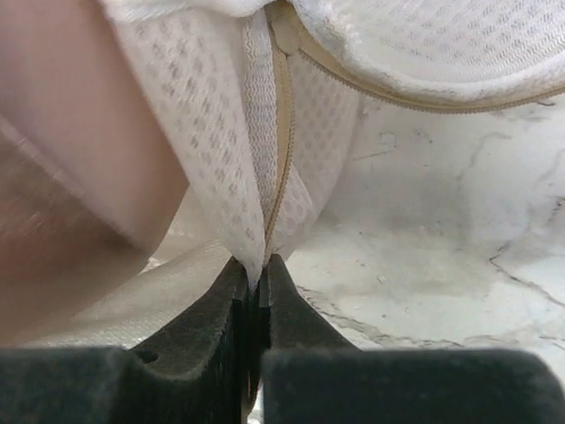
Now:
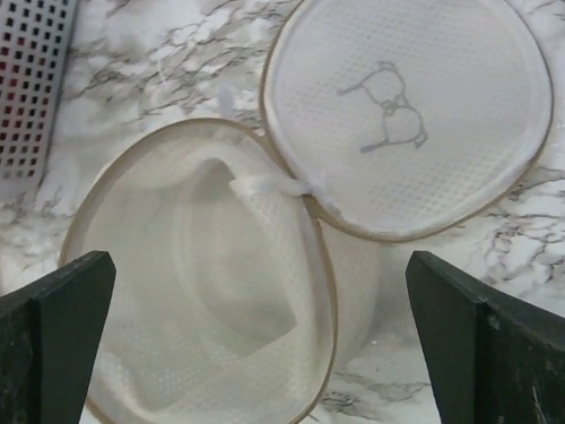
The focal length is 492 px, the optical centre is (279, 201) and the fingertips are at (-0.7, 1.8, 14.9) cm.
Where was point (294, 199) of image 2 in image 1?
[238, 23]
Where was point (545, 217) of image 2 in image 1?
out of view
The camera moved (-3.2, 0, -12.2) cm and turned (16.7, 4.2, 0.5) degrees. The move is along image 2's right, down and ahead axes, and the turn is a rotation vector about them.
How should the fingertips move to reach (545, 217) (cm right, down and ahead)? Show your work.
Match in image 1: out of view, so can't triangulate
Depth ≈ 27.3 cm
Right of the camera = (x - centre x) * depth / focal length = (545 - 279) * 27.3 / 492 = 14.8 cm
Down from the camera = (y - centre y) * depth / focal length = (217 - 201) * 27.3 / 492 = 0.9 cm
Offset = (right, down, depth) - fingertips = (14.8, 0.9, 27.3) - (-0.7, 1.8, 14.9) = (15.5, -0.9, 12.4) cm
Between the fingers? no
